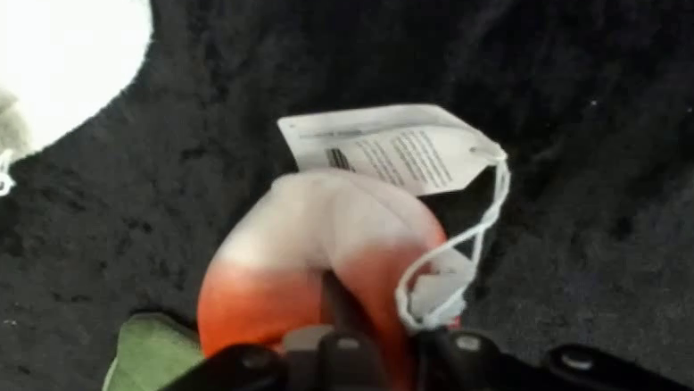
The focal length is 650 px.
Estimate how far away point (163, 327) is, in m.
0.217
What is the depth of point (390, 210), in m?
0.154
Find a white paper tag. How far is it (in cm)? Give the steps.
Position in the image: (410, 145)
Edge pixels: (296, 161), (493, 141)
Apparent size = sqrt((493 - 296)**2 + (161 - 141)**2) = 198 px
Real size ~ 5.3 cm
Distance from the camera = focal length * real size / apparent size = 650 * 5.3 / 198 = 17.4 cm
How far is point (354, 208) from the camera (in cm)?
15.7
